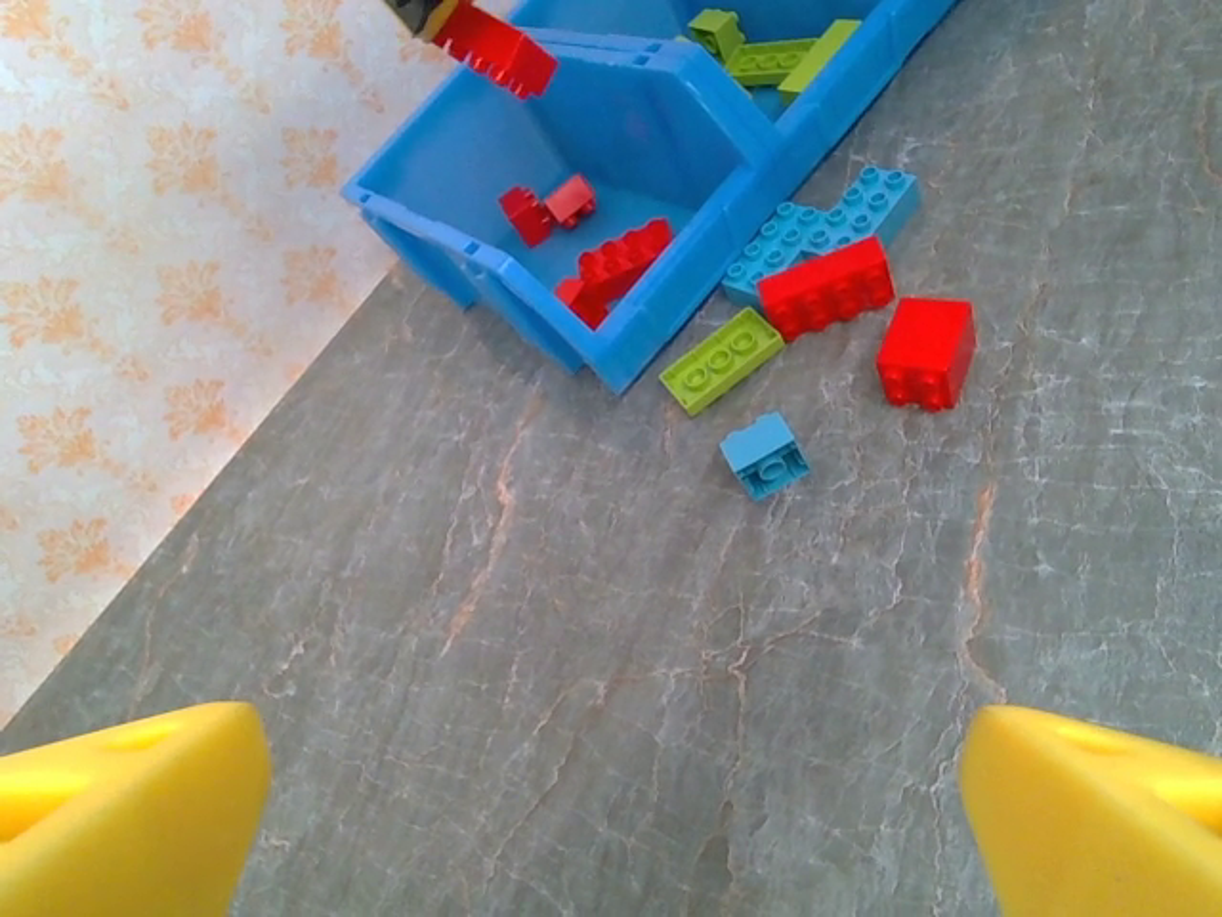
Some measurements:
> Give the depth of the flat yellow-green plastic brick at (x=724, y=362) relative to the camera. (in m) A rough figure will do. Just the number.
0.41
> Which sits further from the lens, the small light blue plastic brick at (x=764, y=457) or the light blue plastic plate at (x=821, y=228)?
light blue plastic plate
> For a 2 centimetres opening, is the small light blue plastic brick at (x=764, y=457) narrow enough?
Nope
